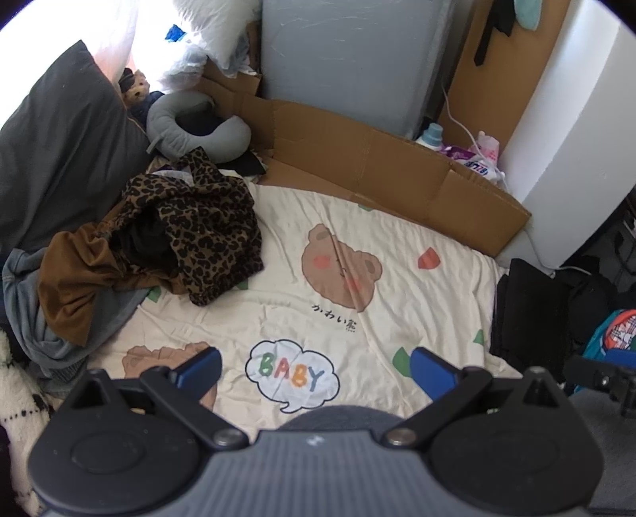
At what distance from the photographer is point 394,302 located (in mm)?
546

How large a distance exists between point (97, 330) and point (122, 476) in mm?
518

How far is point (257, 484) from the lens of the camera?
0.152 feet

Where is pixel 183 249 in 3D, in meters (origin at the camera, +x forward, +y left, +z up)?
(0.433, 0.204, 0.049)

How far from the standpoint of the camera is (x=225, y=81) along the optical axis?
57.5 cm

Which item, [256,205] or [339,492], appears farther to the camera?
[256,205]

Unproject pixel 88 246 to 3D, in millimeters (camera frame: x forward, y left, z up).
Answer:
(421, 405, 63)

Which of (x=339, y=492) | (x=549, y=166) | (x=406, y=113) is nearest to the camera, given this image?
(x=339, y=492)

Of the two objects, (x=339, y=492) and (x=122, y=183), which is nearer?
(x=339, y=492)

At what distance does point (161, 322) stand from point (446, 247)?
0.603 m

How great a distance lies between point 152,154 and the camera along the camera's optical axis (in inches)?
22.31

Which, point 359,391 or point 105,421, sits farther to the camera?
point 359,391

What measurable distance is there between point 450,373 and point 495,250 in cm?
63.9

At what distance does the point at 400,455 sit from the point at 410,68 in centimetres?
63.1

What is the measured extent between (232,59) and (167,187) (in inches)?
13.75

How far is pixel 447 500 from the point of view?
4.0 centimetres

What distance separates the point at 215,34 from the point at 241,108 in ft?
0.723

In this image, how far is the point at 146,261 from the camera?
1.475ft

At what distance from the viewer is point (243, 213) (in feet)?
1.716

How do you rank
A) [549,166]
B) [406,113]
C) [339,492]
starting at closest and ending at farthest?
[339,492], [549,166], [406,113]

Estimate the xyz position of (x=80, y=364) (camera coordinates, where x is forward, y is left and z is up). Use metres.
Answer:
(0.399, 0.421, -0.150)

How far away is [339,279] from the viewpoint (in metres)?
0.559

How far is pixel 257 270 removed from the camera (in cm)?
55.2
